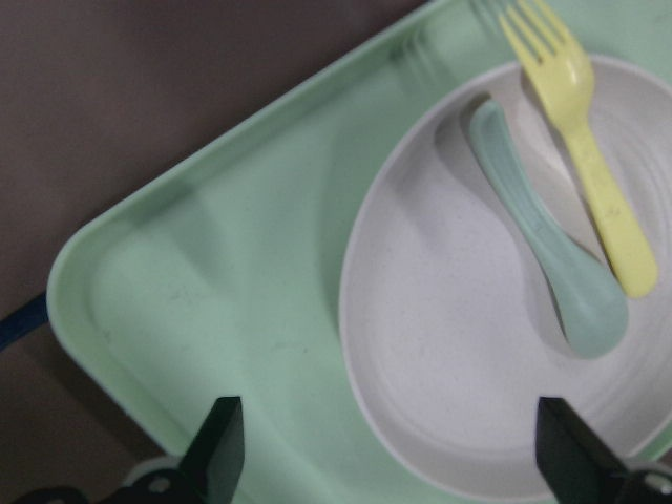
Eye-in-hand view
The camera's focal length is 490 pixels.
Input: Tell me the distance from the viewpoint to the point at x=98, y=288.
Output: About 19.7 cm.
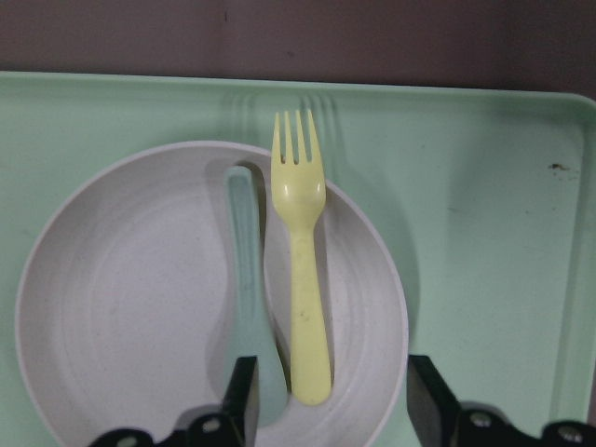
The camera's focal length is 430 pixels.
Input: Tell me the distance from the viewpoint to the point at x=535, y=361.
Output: About 25.1 cm.
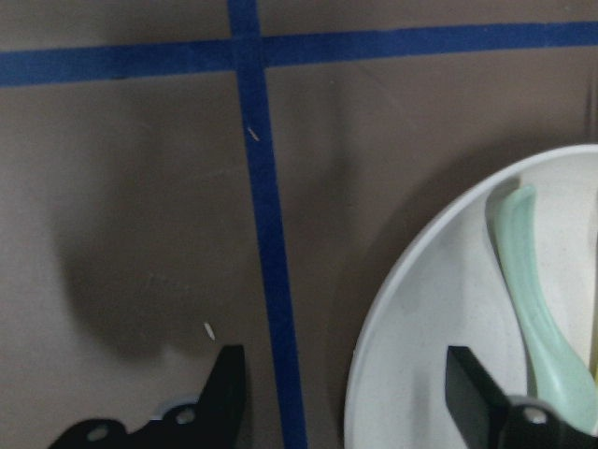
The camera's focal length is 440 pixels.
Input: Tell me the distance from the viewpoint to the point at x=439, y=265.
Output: About 18.7 cm.
